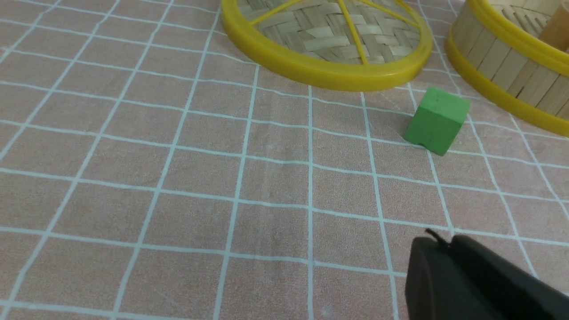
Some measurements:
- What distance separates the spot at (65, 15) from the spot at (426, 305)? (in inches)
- 15.8 in
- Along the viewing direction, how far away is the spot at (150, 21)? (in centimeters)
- 38.7 cm
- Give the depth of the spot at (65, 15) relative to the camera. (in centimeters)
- 37.2 cm
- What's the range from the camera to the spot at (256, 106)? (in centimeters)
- 32.6 cm
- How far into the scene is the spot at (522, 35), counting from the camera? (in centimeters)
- 35.1 cm
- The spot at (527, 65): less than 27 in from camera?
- yes
